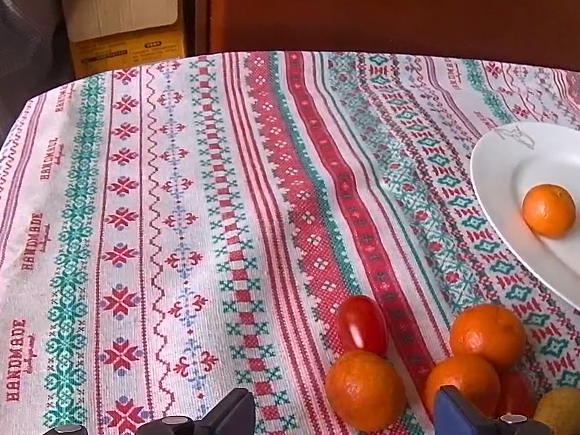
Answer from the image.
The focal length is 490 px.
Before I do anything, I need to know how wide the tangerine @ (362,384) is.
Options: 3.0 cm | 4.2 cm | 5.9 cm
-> 3.0 cm
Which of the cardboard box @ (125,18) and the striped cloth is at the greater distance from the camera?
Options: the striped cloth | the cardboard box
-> the cardboard box
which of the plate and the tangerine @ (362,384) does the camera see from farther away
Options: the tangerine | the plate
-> the plate
